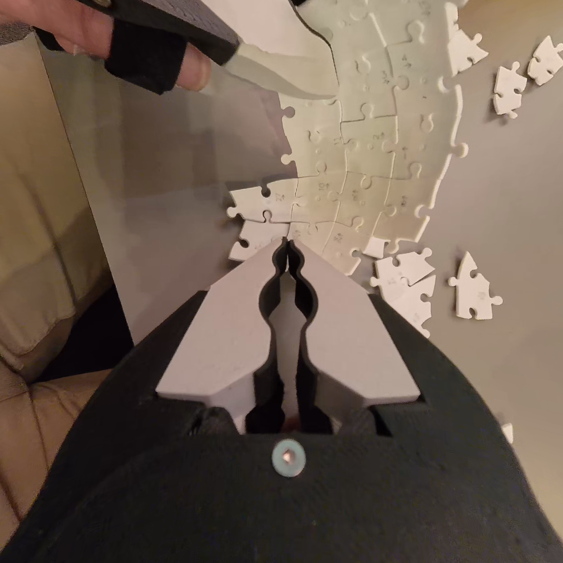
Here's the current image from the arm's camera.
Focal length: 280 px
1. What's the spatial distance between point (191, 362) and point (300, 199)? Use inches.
About 4.5 inches.
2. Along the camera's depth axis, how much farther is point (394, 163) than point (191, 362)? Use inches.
Estimated 2.1 inches.
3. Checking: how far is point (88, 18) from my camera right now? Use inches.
Around 3.2 inches.
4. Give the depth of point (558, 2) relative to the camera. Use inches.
Estimated at 8.2 inches.
